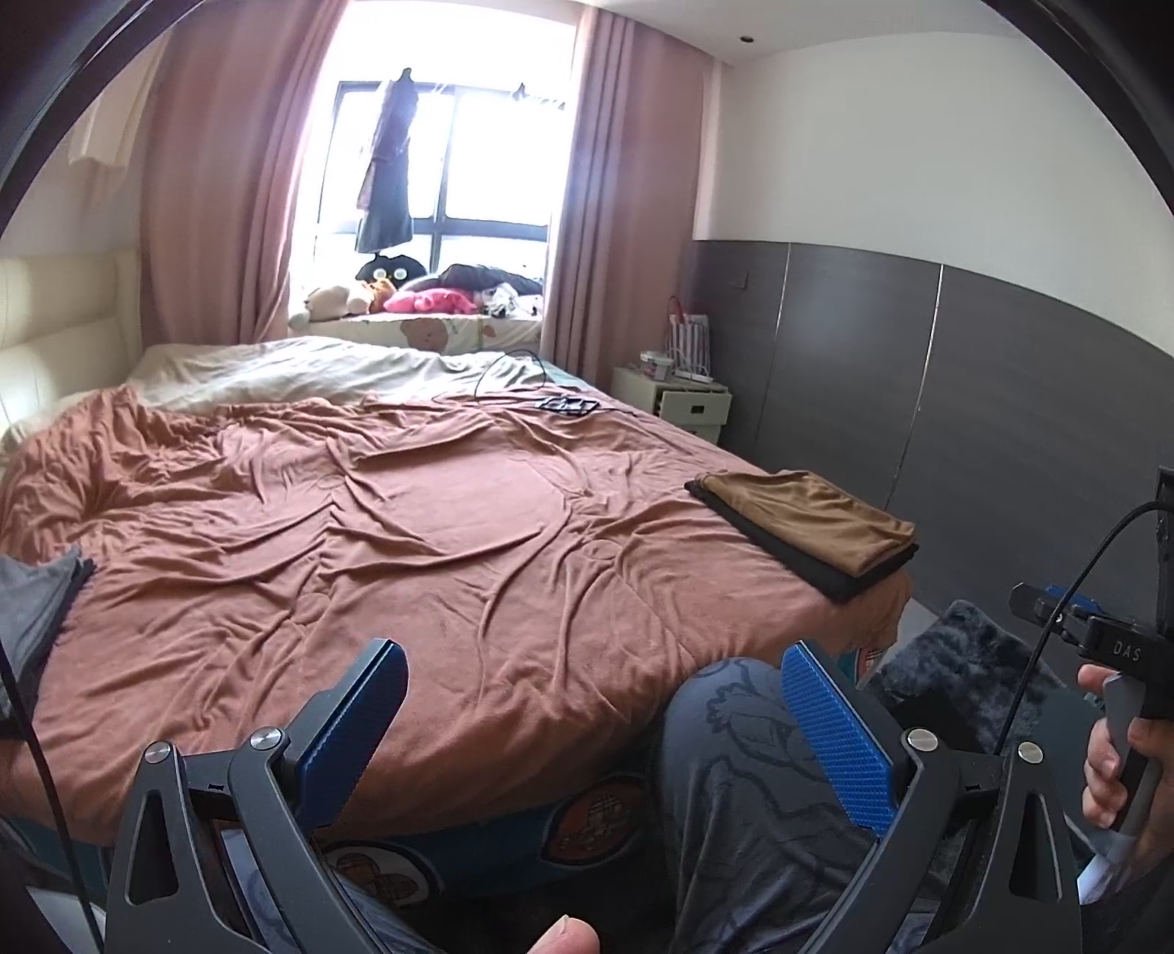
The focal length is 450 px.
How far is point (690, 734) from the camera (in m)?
0.319
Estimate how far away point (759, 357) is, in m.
1.829
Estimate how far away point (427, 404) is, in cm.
101.8
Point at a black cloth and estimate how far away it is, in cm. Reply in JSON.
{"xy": [837, 584], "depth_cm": 53.7}
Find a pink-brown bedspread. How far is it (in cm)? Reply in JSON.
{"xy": [544, 568], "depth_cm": 54.6}
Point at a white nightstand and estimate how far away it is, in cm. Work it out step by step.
Pixel: (698, 409)
Endpoints: (617, 367), (726, 419)
Span in pixels = √((726 - 617)² + (419 - 367)²) = 121 px
Physical span ≈ 55.0 cm
Depth = focal length × physical span / span in pixels = 450 × 55.0 / 121 = 204.5 cm
